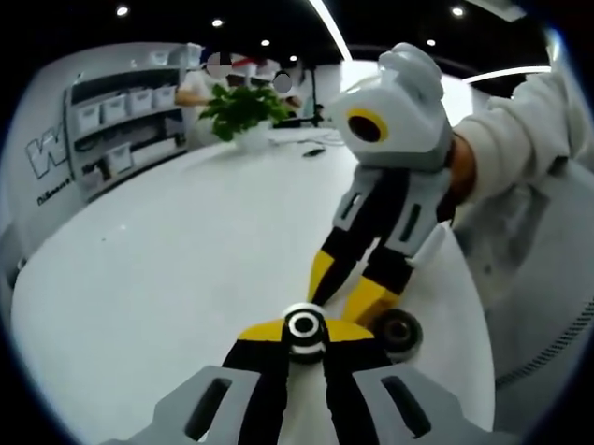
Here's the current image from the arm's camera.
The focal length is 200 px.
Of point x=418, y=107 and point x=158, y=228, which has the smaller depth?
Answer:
point x=418, y=107
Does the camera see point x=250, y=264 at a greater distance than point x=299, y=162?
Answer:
no
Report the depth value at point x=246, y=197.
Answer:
35.6 cm
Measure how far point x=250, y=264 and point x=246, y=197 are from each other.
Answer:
18.2 cm
